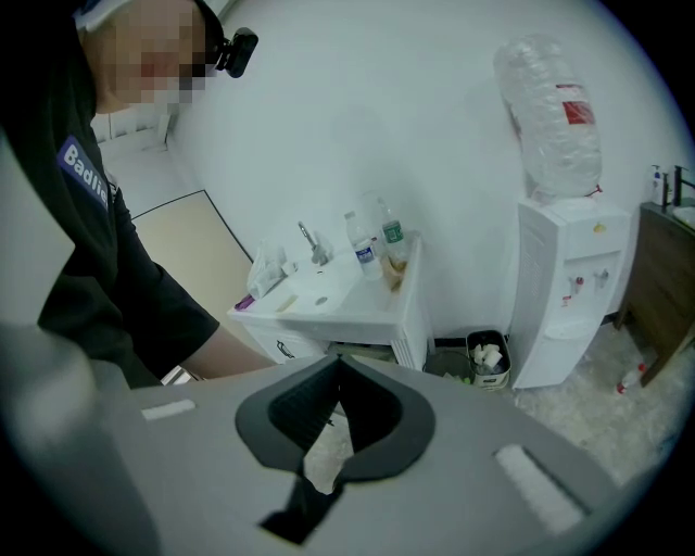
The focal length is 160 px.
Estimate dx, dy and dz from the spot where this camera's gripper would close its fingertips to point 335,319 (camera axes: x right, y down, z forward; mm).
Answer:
(-19, 57, 287)

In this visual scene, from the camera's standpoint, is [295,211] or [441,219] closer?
[441,219]

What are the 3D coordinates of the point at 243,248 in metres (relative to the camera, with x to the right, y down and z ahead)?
(-0.902, -0.240, 1.312)

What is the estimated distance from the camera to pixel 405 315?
0.313 meters

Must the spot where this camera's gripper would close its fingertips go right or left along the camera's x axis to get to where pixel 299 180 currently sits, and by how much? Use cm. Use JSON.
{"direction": "left", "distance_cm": 22.9}

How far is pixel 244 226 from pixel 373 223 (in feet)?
3.349

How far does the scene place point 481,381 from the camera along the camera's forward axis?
0.538 meters

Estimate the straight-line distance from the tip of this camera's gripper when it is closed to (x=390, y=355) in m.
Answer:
0.459

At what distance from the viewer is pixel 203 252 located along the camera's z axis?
1.076 metres

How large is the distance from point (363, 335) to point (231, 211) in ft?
4.529

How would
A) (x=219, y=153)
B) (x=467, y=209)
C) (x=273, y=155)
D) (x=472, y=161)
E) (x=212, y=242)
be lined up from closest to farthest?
(x=472, y=161) < (x=467, y=209) < (x=273, y=155) < (x=219, y=153) < (x=212, y=242)

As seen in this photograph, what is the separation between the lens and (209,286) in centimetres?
106.4

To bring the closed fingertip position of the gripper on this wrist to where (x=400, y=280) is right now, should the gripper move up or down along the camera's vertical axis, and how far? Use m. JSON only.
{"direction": "up", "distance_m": 0.038}

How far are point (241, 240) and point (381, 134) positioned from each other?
51.59 inches

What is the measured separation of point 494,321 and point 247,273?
1788mm

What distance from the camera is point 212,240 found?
113.8 cm

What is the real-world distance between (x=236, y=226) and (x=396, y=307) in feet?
4.648

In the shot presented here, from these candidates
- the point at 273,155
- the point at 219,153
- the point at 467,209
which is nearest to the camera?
the point at 467,209

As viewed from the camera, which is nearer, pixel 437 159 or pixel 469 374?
pixel 437 159

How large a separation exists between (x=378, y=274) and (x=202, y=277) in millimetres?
1322

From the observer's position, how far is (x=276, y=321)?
0.556 meters

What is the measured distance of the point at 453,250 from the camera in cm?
62.0

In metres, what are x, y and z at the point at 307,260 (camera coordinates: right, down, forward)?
(-0.242, -0.097, 1.036)

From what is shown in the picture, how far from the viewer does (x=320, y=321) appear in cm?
41.8

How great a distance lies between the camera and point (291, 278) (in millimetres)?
1032

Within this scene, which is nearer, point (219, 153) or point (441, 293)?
point (441, 293)

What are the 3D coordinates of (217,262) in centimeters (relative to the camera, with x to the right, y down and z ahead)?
(-104.8, -10.6, 114.7)
